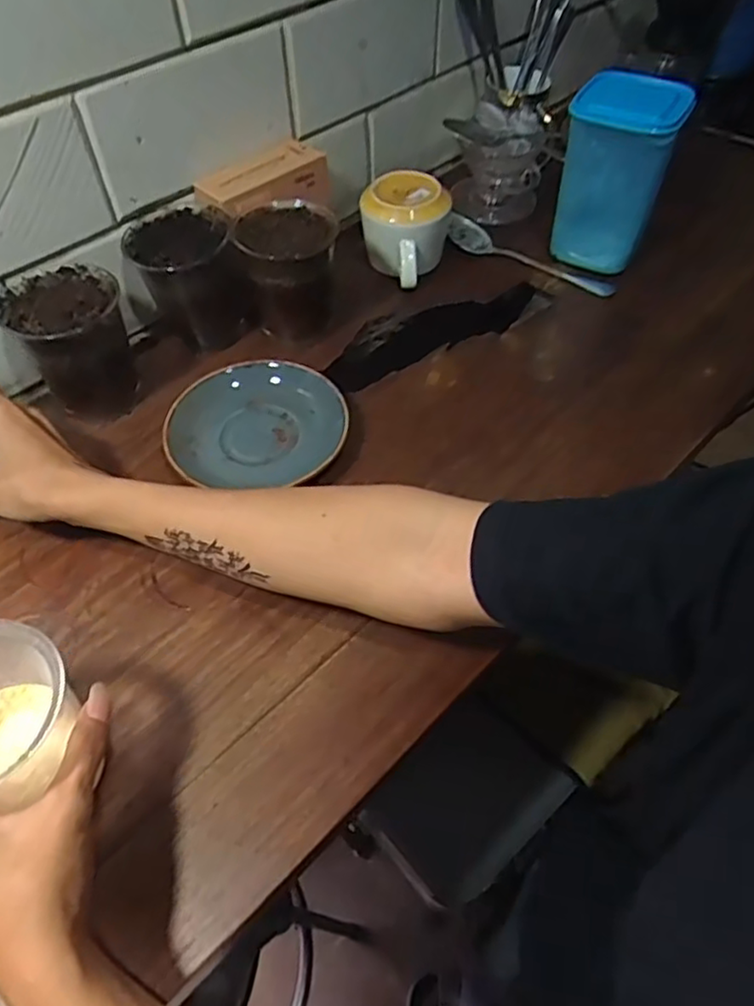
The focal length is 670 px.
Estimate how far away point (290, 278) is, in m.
0.566
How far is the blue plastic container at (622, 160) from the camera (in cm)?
65.5
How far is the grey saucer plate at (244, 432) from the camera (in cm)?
54.4
